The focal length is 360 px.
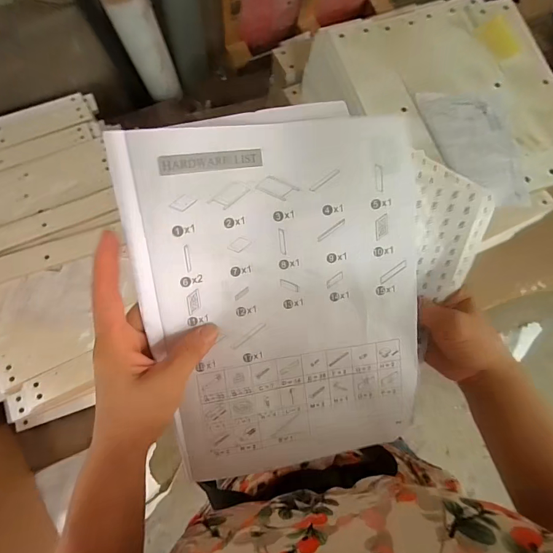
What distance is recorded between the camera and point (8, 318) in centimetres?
99.9

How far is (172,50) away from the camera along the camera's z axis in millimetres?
1592

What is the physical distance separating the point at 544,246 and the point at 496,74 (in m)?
0.968

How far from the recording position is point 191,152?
244 mm

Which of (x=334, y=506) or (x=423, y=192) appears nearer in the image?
(x=334, y=506)

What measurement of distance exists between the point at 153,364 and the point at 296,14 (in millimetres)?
2073

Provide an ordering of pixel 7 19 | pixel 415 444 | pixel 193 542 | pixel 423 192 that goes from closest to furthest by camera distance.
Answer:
pixel 193 542
pixel 423 192
pixel 415 444
pixel 7 19

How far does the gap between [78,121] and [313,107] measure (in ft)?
4.093

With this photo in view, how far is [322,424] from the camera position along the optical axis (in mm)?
315

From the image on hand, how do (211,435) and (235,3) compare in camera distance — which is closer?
(211,435)

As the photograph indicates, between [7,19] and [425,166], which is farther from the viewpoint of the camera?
[7,19]

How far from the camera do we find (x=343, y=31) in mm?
930

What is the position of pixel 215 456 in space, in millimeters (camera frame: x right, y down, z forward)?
(-52, 151, 299)

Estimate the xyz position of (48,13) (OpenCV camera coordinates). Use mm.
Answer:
(-910, -1044, 1430)

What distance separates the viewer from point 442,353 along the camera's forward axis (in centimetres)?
31.9

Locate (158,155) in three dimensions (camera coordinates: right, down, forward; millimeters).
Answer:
(-77, -79, 233)

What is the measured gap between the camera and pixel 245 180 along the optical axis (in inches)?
10.45

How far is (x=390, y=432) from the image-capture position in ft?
1.077

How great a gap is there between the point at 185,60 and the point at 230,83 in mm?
249

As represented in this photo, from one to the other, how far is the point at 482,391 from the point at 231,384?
221mm

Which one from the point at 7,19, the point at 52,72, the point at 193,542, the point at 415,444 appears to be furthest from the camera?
the point at 52,72

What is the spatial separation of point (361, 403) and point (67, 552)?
243mm

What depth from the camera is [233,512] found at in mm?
286
